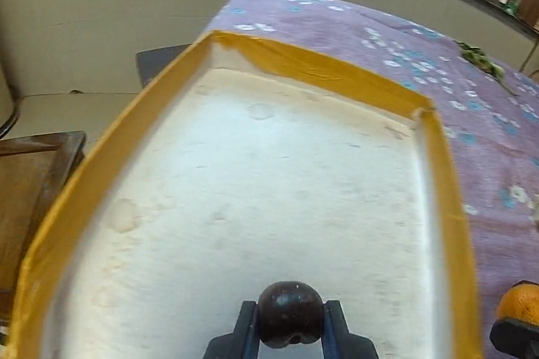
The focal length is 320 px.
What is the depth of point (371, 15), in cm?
52.0
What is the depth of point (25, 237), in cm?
42.9
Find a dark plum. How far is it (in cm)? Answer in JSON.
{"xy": [290, 319], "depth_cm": 10.9}
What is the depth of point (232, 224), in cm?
19.3
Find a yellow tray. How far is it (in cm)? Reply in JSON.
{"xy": [449, 192], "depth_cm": 21.6}
